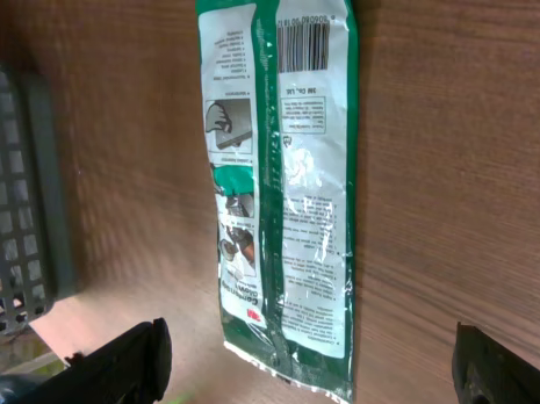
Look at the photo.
**Please say distance from gripper finger tip until the barcode seen at (302, 38).
A. 196 mm B. 280 mm C. 401 mm D. 137 mm**
A

